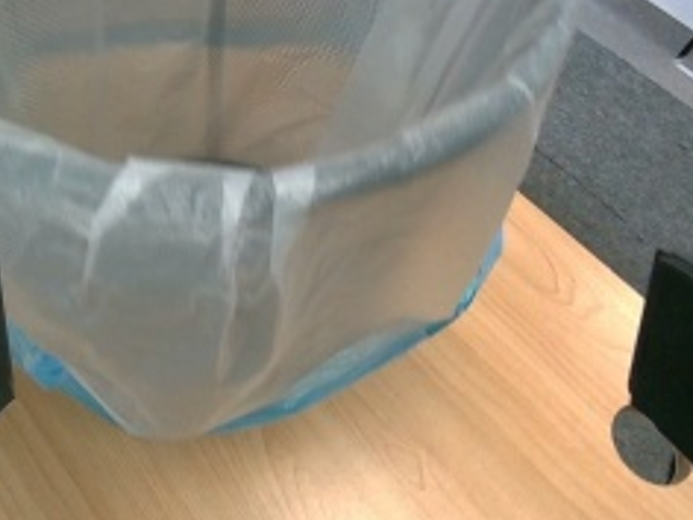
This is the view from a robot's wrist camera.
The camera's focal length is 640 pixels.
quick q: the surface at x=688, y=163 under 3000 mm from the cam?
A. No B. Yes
B. Yes
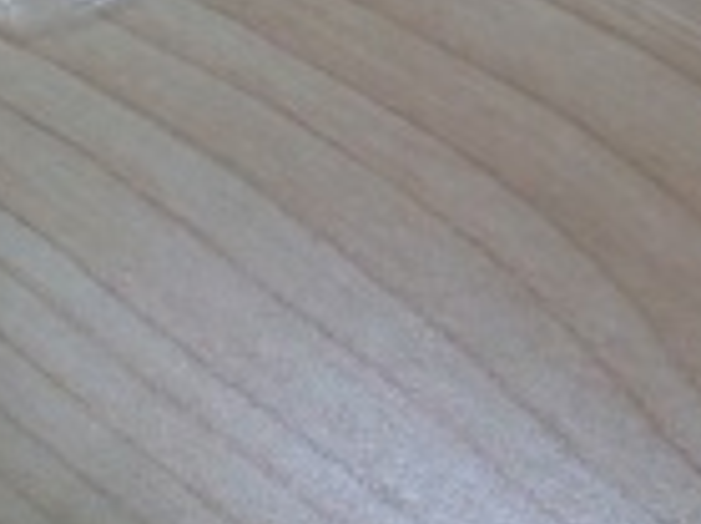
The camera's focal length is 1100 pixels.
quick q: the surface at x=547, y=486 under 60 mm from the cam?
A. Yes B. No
B. No
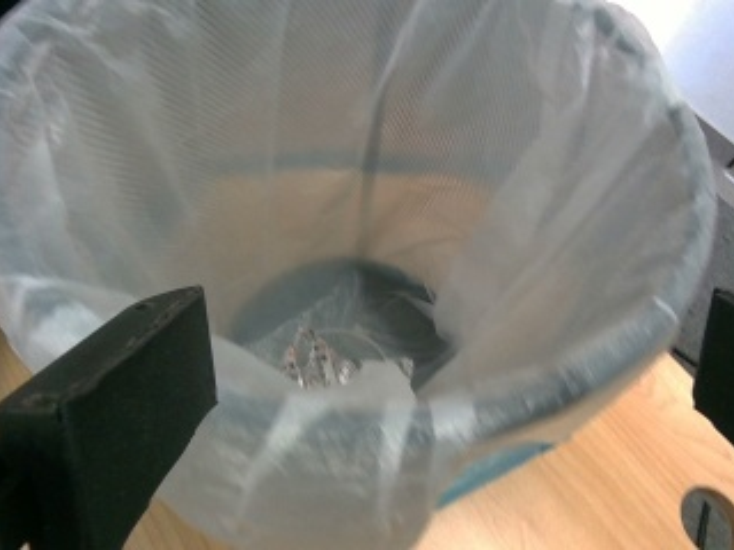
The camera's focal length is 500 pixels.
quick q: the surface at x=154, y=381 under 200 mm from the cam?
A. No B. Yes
B. Yes
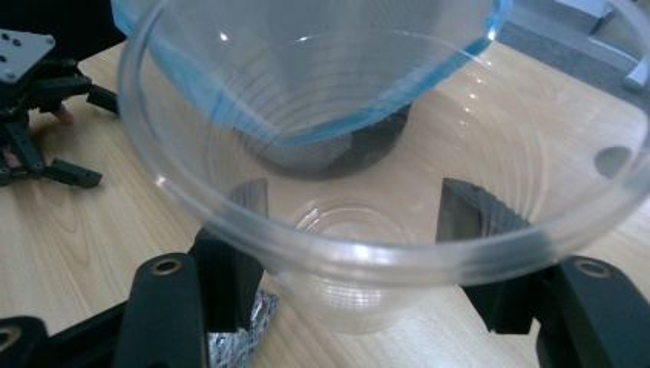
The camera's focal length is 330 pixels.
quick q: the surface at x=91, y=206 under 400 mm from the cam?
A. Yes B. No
A. Yes
